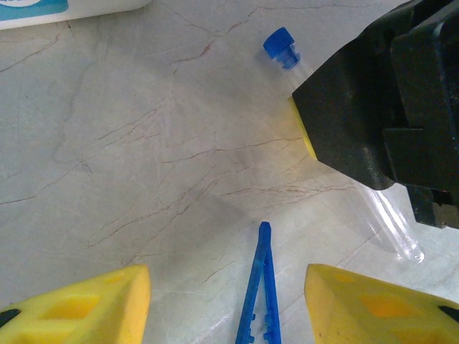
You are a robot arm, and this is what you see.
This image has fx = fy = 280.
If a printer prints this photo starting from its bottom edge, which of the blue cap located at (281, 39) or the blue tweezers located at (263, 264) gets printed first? The blue tweezers.
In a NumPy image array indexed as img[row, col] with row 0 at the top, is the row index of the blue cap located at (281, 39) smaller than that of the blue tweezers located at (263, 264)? Yes.
